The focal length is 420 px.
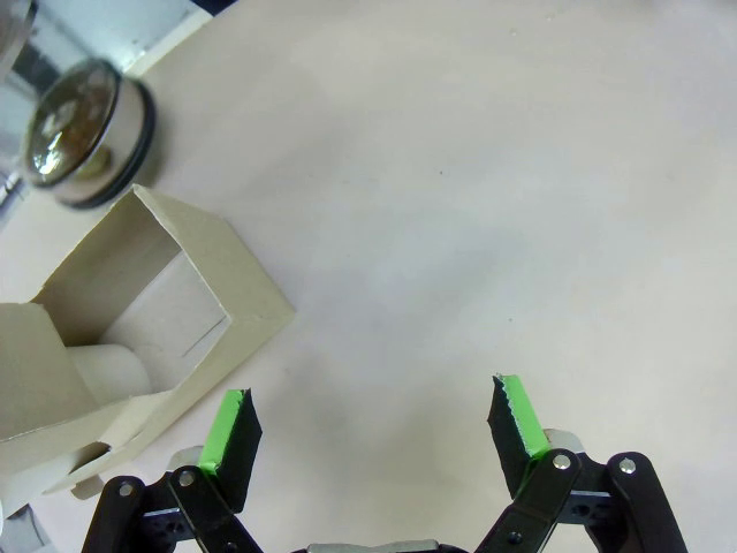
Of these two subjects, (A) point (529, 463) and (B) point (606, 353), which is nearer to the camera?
(A) point (529, 463)

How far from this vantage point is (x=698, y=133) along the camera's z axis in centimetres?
22.0

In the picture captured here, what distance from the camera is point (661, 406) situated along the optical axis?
0.699 ft

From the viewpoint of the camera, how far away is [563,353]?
226 mm

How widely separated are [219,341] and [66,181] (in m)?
0.139

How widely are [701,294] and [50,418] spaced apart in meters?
0.364

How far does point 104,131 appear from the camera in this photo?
188 millimetres

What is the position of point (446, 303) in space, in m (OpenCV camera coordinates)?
(0.045, 0.012, 0.238)

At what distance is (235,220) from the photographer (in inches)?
10.21

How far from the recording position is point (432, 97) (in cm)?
24.8

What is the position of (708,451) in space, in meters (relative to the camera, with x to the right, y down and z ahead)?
(0.238, 0.118, 0.203)

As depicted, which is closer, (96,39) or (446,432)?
(446,432)

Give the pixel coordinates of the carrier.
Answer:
(150, 310)

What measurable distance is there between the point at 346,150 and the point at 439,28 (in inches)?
4.48

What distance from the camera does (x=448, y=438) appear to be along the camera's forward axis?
23.1 cm

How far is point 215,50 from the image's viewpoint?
274mm

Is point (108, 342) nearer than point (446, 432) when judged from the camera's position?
No

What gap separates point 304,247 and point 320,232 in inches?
0.53
